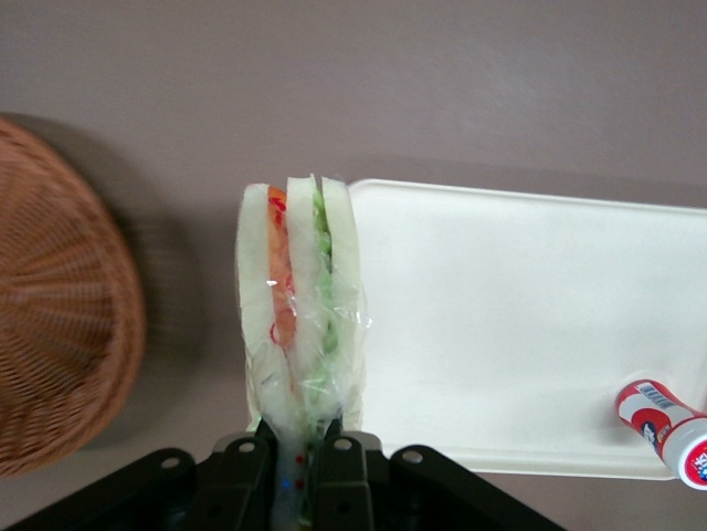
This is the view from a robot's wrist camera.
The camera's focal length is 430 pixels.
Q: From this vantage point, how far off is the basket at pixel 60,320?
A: It's roughly 35 centimeters from the lens.
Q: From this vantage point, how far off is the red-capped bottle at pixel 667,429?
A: It's roughly 34 centimeters from the lens.
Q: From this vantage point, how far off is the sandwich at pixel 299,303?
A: It's roughly 14 centimeters from the lens.
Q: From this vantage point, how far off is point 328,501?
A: It's roughly 9 centimeters from the lens.
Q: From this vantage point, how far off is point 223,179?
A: It's roughly 34 centimeters from the lens.
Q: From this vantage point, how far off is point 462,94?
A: It's roughly 33 centimeters from the lens.
